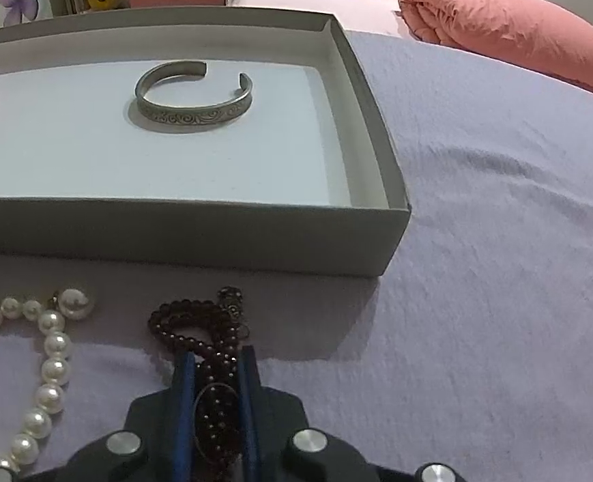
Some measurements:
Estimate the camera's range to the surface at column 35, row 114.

20.8cm

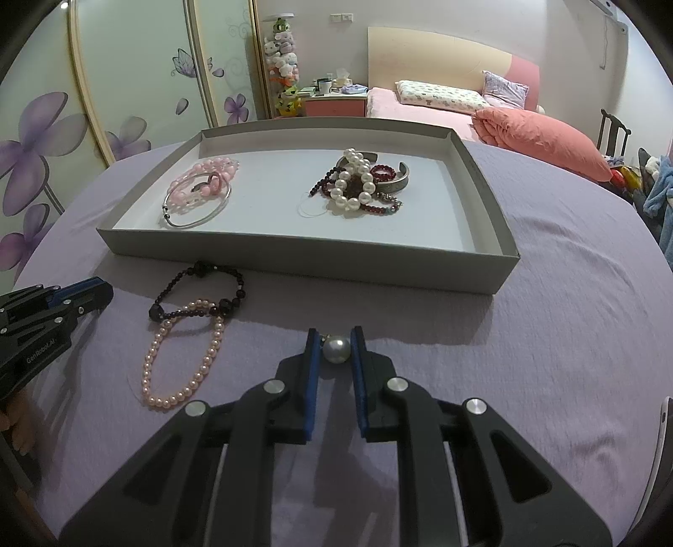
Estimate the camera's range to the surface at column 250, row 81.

148.9cm

